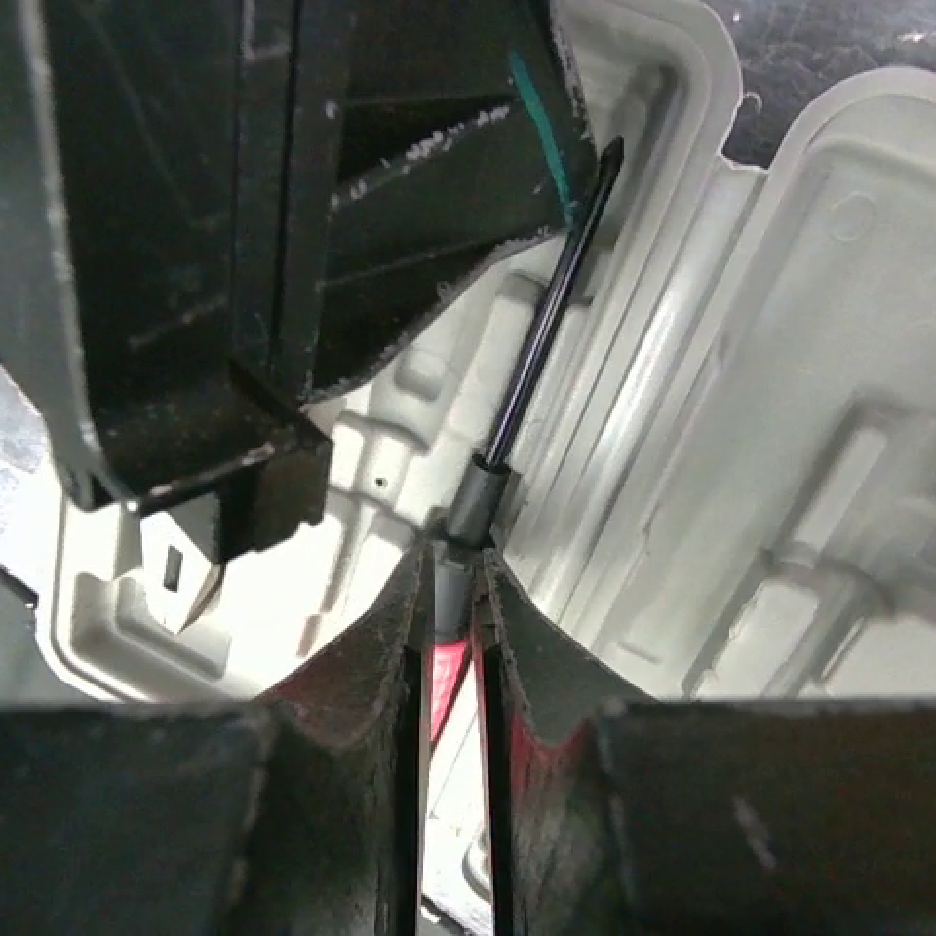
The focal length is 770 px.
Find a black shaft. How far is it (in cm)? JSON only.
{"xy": [548, 316], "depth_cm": 14.3}
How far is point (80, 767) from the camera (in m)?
0.033
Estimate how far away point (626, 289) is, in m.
0.136
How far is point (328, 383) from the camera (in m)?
0.086
